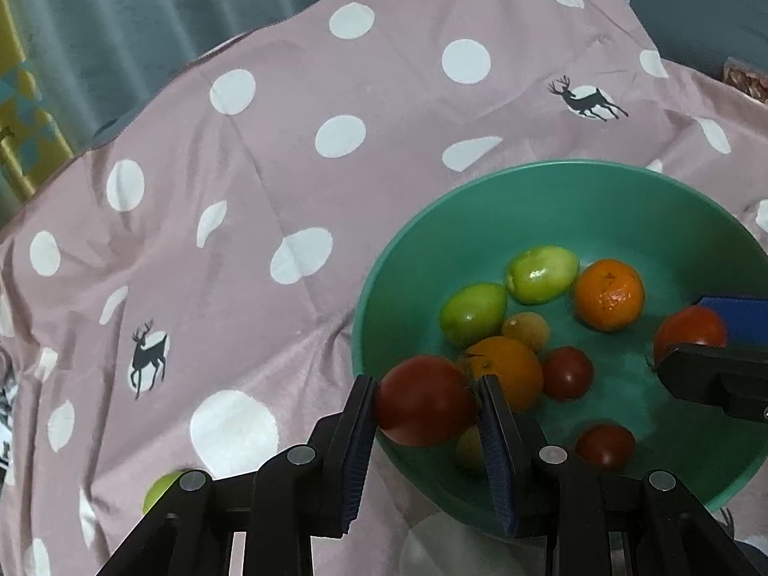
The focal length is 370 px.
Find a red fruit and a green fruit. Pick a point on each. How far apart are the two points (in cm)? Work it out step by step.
Red fruit: at (424, 405), depth ~ 9.9 cm
Green fruit: at (545, 272), depth ~ 21.8 cm
Difference in the image plane ~ 8.3 cm
Depth difference = 21.8 - 9.9 = 11.9 cm
Total distance = sqrt(difference in the image plane**2 + depth difference**2) = sqrt(8.3**2 + 11.9**2) = 14.5 cm
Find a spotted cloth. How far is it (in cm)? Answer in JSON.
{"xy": [200, 256], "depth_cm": 37.6}
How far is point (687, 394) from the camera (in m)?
0.086
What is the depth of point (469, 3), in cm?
41.3
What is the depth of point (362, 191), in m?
0.371
